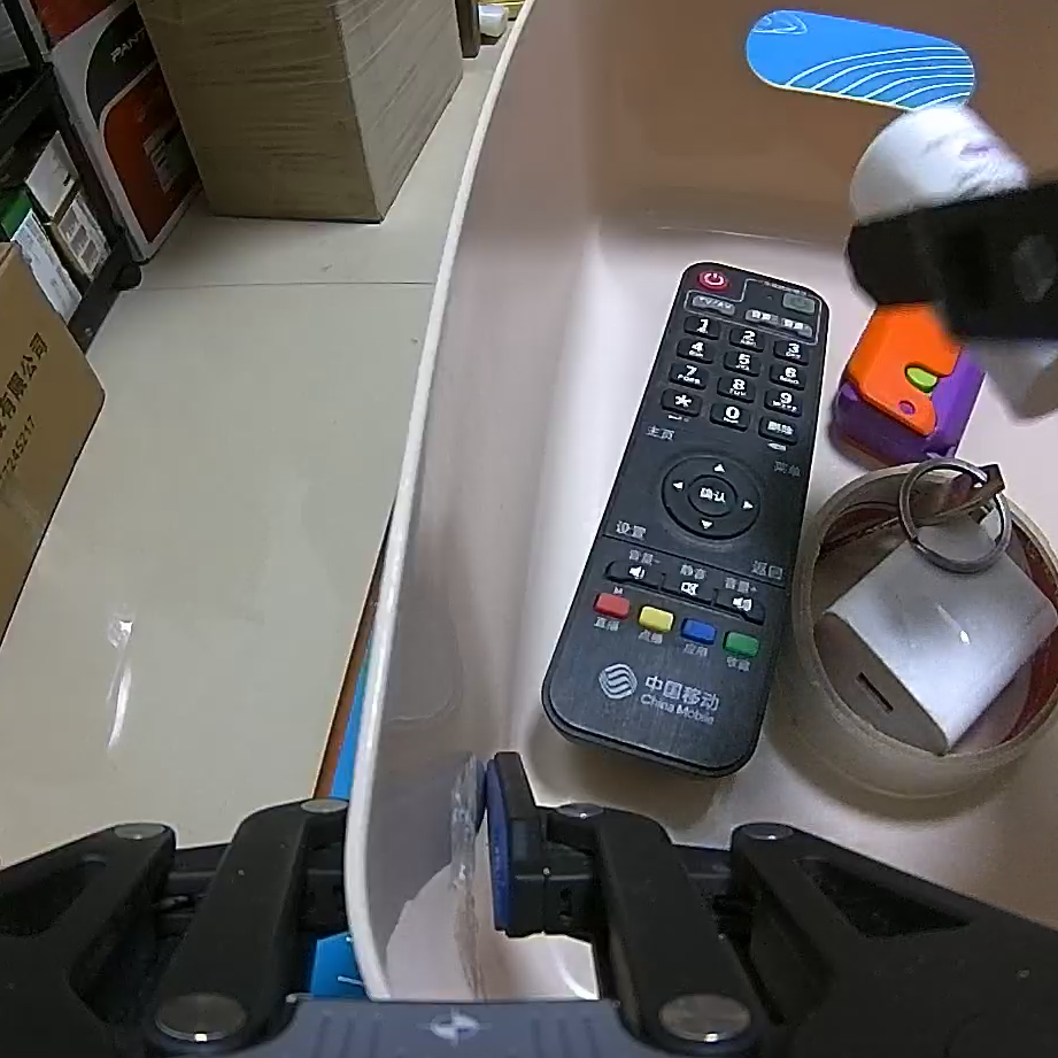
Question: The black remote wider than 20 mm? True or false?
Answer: True.

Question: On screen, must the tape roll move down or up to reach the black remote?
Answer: up

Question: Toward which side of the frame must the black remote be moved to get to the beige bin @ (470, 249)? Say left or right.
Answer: left

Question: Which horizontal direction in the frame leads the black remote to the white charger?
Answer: right

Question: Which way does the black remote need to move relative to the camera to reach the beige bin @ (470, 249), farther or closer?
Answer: closer

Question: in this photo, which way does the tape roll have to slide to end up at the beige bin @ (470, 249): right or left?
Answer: left

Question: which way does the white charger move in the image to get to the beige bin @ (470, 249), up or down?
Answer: up

